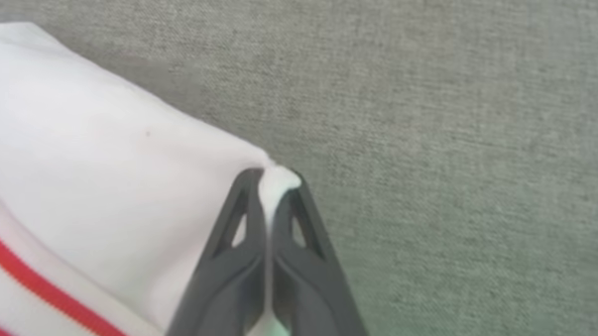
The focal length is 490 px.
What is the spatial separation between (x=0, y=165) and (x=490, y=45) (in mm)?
144

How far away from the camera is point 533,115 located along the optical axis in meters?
0.14

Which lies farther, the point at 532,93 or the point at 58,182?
the point at 532,93

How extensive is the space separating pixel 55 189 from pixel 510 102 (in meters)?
0.13

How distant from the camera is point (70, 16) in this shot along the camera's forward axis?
0.15 metres

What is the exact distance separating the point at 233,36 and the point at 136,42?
1.24 inches

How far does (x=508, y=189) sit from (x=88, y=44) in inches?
5.23

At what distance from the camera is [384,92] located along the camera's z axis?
0.15 metres

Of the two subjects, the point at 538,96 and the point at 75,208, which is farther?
the point at 538,96

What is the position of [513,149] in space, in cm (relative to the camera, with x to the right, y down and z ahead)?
(5.9, -0.6, 14.2)

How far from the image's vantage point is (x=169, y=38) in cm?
15.2

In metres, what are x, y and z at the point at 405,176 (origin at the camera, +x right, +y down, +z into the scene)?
(0.029, 0.002, 0.140)

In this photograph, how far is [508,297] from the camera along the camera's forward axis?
0.437 ft

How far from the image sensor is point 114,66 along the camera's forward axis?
150 millimetres

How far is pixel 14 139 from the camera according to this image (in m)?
0.13

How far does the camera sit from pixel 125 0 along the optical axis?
0.16m

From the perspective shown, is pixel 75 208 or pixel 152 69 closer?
pixel 75 208

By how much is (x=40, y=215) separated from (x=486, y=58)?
13.2cm

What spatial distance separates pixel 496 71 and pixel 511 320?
0.07 m

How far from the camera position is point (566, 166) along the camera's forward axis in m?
0.14

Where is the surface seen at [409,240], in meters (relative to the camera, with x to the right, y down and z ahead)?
(0.029, 0.019, 0.136)
